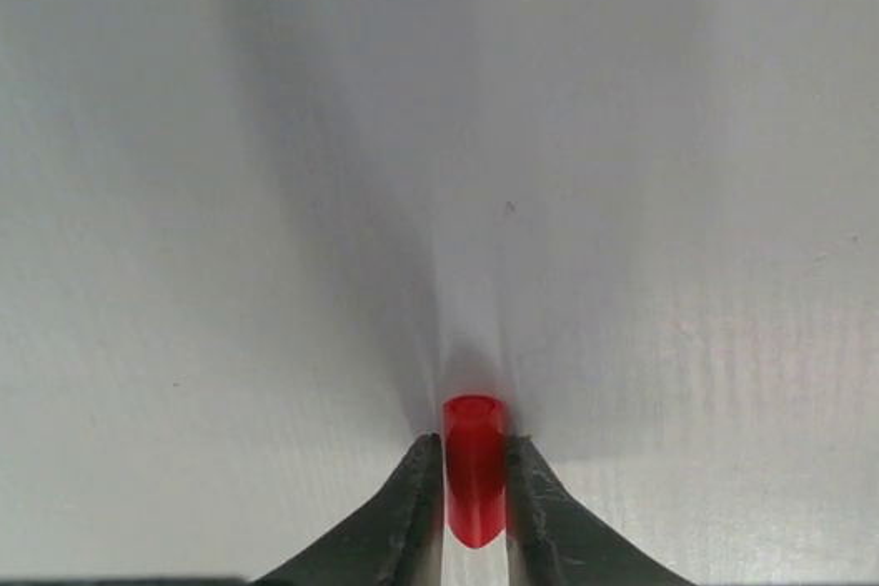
Operator: How far would my fingertips travel in a straight line to get to the red cap at column 476, row 415?
Robot: 1.4cm
